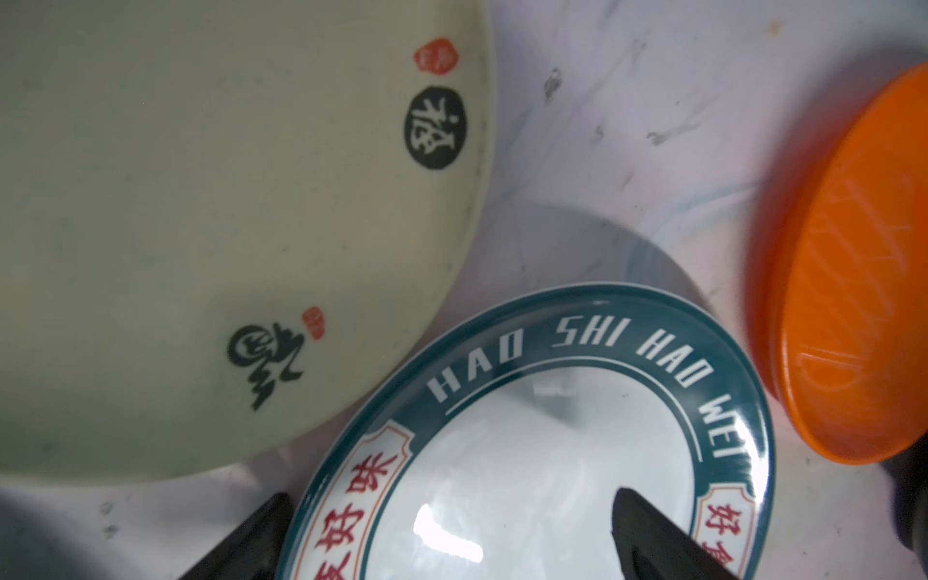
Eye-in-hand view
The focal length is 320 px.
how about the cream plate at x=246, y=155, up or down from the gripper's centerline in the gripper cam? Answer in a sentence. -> Seen from the hand camera, aiming at the cream plate at x=246, y=155 calls for a shift up.
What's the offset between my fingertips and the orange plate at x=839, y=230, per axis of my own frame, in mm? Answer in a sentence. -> Relative to the gripper's fingertips, the orange plate at x=839, y=230 is positioned 156 mm to the right, 56 mm up and 69 mm forward.
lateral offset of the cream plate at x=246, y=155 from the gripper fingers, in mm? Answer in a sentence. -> The side-to-side move that centers the gripper on the cream plate at x=246, y=155 is 50 mm to the left.
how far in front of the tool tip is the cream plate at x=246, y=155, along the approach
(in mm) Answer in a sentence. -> Along the gripper's pointing direction, the cream plate at x=246, y=155 lies ahead of the fingertips by 23 mm.
